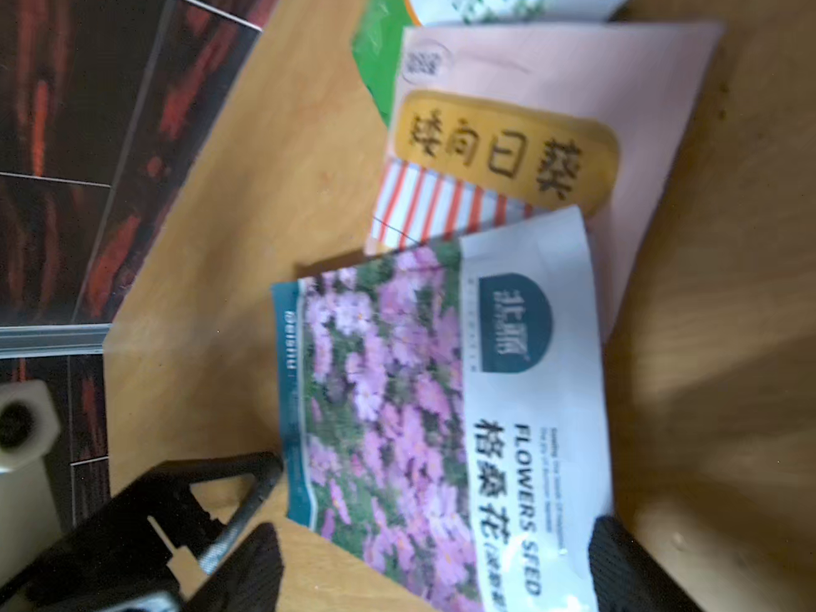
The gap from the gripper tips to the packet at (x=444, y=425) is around 4.0 centimeters.
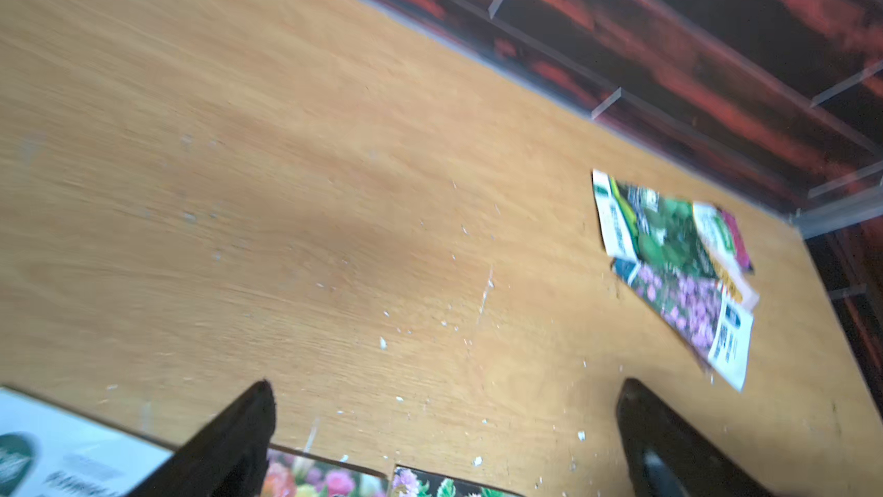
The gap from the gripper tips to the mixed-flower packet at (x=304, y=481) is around 18.4 centimeters.
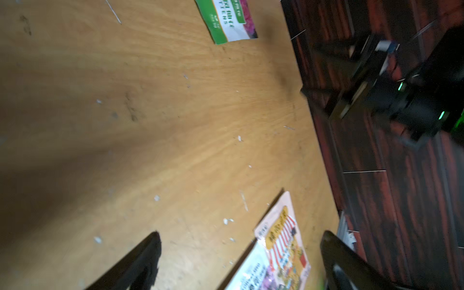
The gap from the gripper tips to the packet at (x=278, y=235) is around 22.0 centimeters.
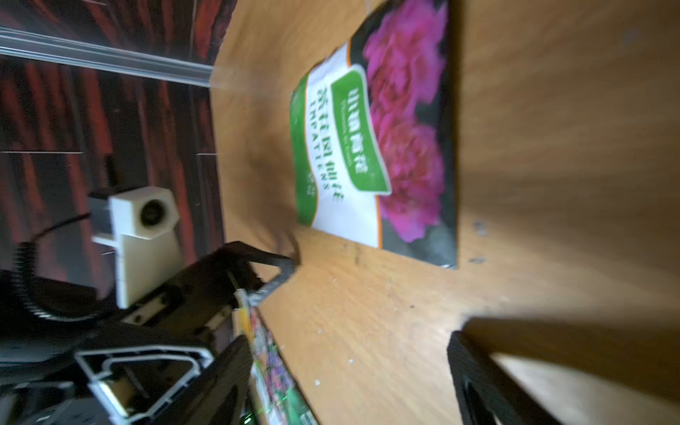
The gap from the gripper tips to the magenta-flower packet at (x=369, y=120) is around 9.4 centimeters.
